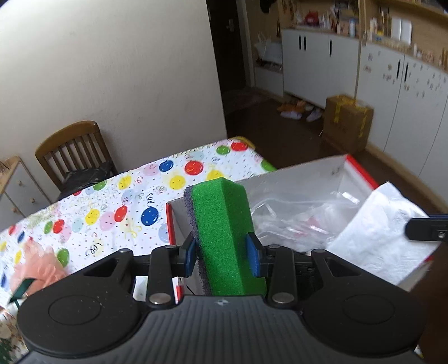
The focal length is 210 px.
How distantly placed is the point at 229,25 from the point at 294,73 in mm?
1194

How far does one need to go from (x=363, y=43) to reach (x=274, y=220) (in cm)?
180.9

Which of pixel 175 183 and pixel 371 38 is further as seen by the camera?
pixel 371 38

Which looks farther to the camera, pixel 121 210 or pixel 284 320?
pixel 121 210

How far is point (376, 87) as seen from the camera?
1219 mm

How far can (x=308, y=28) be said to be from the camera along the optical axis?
1.58 metres

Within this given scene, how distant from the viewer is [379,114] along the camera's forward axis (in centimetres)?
130.7

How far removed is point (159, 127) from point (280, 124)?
1.36 m

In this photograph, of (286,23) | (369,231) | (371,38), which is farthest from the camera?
(286,23)

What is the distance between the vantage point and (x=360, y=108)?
4.386ft

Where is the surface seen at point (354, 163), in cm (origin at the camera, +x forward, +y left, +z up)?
(27.3, -20.2, 3.5)

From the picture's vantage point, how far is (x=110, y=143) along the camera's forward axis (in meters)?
1.07

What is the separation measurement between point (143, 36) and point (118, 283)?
1.15m

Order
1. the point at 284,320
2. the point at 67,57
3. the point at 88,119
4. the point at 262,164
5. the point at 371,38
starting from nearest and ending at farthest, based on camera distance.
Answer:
the point at 284,320, the point at 262,164, the point at 67,57, the point at 88,119, the point at 371,38

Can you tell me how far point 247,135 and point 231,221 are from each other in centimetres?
192.8

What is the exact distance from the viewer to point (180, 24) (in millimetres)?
845

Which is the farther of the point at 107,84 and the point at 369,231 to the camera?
the point at 107,84

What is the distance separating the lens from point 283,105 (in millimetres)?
2276

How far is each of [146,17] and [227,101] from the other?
191.7 centimetres

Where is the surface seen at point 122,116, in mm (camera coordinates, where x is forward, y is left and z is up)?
(1018, 548, 382)

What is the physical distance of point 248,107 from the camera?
96.28 inches

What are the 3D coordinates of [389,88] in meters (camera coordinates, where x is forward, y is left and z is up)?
(1.104, -1.303, 0.764)

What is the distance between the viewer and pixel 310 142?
177.6 cm
